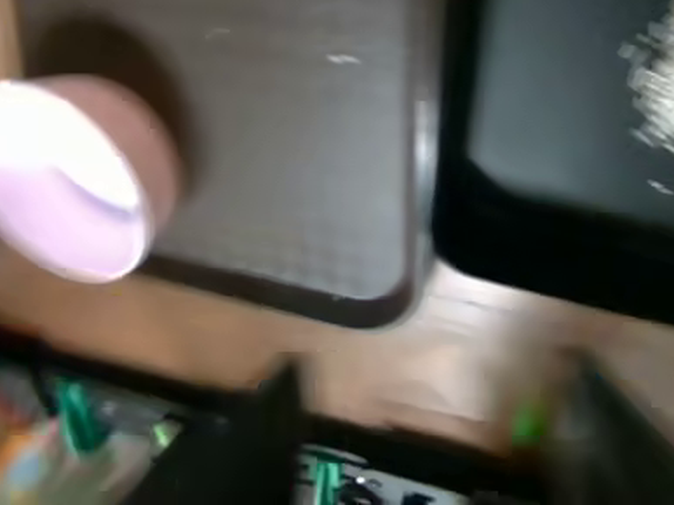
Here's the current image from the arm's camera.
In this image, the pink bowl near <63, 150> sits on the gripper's left.
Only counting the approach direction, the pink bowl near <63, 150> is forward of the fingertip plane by 25 cm.
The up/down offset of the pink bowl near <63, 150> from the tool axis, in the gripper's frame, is 5 cm down.
